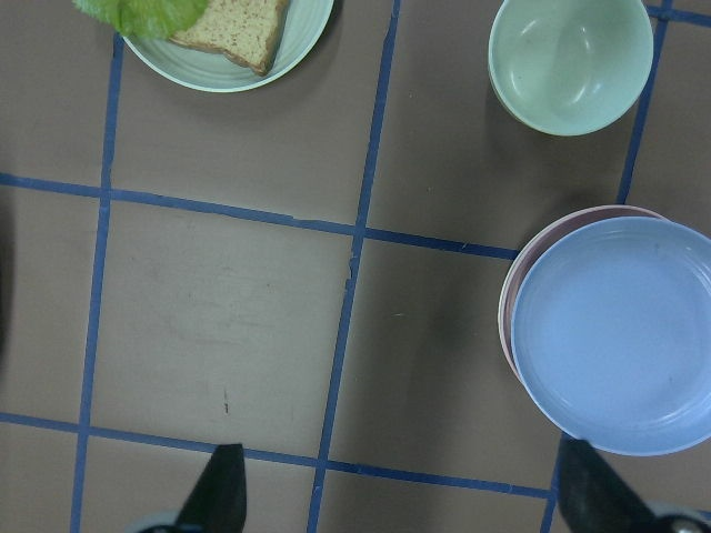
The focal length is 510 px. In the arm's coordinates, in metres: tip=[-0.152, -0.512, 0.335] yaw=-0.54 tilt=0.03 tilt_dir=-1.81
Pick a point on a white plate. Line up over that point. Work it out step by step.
White plate: at (201, 71)
Spot straight below the gripper: (368, 280)
Gap right in the image ≈ -0.150 m
Gap up in the image ≈ 0.194 m
Image right, in the arm's axes = (cos(yaw), sin(yaw)) = (cos(-0.54), sin(-0.54)) = (0.858, -0.514)
Image up, in the arm's axes = (-sin(yaw), cos(yaw)) = (0.514, 0.858)
Move = gap right × image right + gap up × image up = -0.150 × (0.858, -0.514) + 0.194 × (0.514, 0.858) = (-0.029, 0.244) m
Goal = tip + move = (-0.152, -0.512) + (-0.029, 0.244) = (-0.181, -0.268) m
Length of the move = √((-0.029)² + 0.244²) = 0.246 m
Already lined up (within 0.02 m)? 0.246 ≥ 0.02, so no
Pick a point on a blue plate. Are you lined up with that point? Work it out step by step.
Blue plate: at (611, 330)
Spot straight below the gripper: (368, 280)
Gap right in the image ≈ 0.236 m
Gap up in the image ≈ -0.050 m
Image right, in the arm's axes = (cos(yaw), sin(yaw)) = (cos(-0.54), sin(-0.54)) = (0.858, -0.514)
Image up, in the arm's axes = (-sin(yaw), cos(yaw)) = (0.514, 0.858)
Move = gap right × image right + gap up × image up = 0.236 × (0.858, -0.514) + (-0.050) × (0.514, 0.858) = (0.177, -0.164) m
Goal = tip + move = (-0.152, -0.512) + (0.177, -0.164) = (0.025, -0.676) m
Length of the move = √(0.177² + (-0.164)²) = 0.241 m
Lined up (within 0.02 m)? 0.241 ≥ 0.02, so no
